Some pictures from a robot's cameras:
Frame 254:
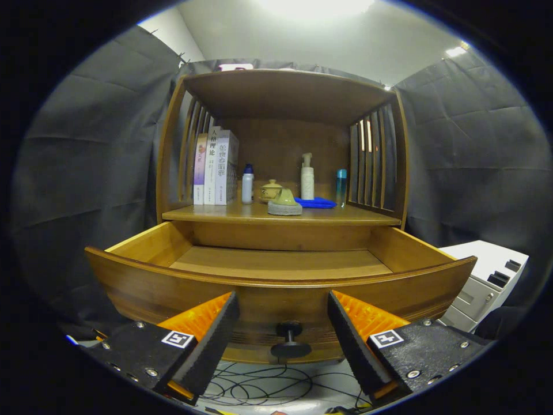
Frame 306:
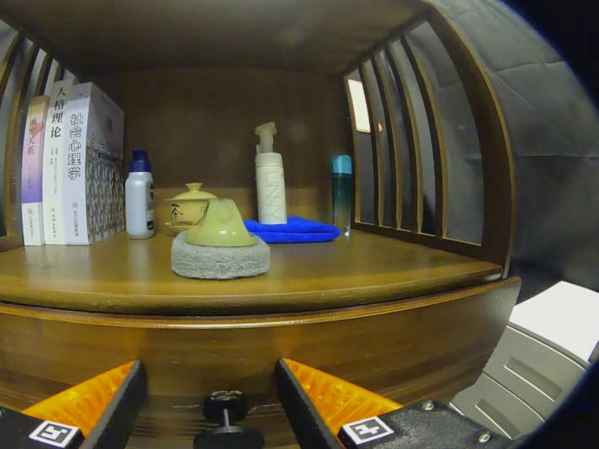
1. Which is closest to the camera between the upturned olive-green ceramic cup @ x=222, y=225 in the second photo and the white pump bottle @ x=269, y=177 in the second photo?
The upturned olive-green ceramic cup.
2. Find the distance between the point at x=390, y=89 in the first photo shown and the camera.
About 0.319 metres.
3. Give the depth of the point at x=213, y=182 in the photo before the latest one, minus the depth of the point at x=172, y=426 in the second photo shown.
0.399 metres.
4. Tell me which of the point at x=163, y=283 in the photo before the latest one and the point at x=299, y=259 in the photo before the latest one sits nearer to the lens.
The point at x=163, y=283 in the photo before the latest one.
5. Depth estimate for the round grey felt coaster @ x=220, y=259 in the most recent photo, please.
About 0.177 metres.
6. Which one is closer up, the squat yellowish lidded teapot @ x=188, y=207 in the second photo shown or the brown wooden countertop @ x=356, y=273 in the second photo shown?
The brown wooden countertop.
